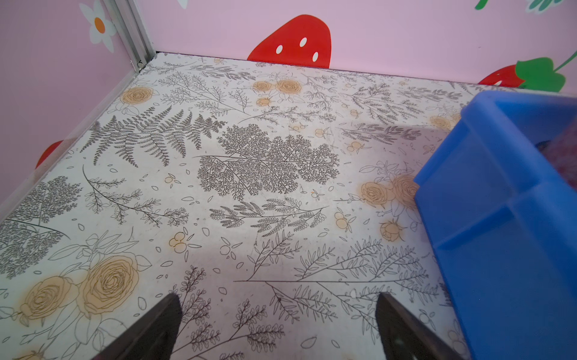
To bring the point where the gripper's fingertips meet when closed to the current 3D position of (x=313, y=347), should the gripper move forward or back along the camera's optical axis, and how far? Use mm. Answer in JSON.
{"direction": "forward", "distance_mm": 42}

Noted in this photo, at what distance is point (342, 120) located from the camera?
10.80 inches

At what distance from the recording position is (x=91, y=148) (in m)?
0.225

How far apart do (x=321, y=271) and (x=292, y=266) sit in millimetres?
24

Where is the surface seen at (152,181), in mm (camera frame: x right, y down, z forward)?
(-128, -8, 204)

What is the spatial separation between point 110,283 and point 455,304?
0.846 ft

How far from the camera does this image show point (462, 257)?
142mm

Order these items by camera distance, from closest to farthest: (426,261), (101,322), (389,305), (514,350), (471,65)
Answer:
(389,305) → (514,350) → (101,322) → (426,261) → (471,65)

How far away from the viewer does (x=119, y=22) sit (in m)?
0.336

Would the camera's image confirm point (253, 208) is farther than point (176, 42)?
No

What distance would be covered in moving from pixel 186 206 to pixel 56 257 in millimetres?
100

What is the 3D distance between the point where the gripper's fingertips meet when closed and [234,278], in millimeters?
73

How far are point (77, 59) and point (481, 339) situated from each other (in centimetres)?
51.1

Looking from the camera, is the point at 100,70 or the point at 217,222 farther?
the point at 100,70

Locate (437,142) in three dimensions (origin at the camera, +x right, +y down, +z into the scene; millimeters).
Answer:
(202, -56, 258)

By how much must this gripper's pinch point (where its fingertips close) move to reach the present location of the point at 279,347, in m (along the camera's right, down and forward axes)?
(0.001, 0.048, 0.041)

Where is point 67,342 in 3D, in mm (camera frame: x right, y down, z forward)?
(-139, 93, 131)

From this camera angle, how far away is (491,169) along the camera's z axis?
0.393 ft

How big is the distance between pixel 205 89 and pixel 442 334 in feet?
1.188

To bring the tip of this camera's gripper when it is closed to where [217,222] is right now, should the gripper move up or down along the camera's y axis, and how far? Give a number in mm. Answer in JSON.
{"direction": "up", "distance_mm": 23}

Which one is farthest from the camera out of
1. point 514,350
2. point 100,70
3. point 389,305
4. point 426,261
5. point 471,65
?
point 471,65

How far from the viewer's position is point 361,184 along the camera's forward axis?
8.43 inches

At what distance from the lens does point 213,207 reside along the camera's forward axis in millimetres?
191

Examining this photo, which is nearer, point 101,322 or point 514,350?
point 514,350

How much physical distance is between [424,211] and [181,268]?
8.63 inches

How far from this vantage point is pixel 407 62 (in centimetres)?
36.9

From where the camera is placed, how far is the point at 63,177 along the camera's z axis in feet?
0.660
